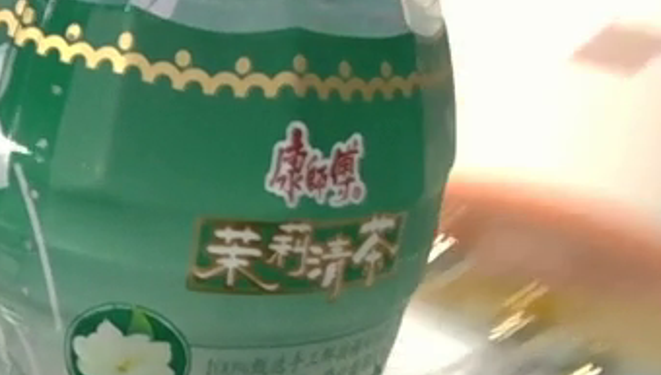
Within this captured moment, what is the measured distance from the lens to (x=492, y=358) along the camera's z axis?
55.2 cm

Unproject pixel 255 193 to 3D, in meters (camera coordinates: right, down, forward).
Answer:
(-0.007, 0.001, 0.076)

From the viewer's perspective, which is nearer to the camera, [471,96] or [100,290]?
[100,290]

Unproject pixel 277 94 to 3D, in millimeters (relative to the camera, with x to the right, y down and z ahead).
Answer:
(-5, -8, 76)

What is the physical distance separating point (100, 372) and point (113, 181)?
0.020 metres

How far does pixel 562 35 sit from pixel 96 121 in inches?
10.33

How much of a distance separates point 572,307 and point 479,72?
111 mm

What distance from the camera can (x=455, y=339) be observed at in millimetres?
576

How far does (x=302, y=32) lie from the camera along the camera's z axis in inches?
3.09

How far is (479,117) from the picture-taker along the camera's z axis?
1.025 feet

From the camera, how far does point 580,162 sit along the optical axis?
0.290m

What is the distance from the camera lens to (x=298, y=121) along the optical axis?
7.7 centimetres

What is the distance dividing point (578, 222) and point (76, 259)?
23.8 centimetres

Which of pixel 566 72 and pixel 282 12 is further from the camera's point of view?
pixel 566 72

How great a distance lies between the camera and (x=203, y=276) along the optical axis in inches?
3.03

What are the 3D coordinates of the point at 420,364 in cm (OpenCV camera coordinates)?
(6.0, 12.0, 58.2)

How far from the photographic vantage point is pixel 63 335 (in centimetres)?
7.7

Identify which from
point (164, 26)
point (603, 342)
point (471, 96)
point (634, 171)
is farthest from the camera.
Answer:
point (603, 342)

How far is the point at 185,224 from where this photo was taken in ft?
0.246

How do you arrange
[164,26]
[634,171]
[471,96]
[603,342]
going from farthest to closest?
[603,342] → [471,96] → [634,171] → [164,26]

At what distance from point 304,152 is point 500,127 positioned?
0.236m

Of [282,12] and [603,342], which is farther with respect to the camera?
[603,342]
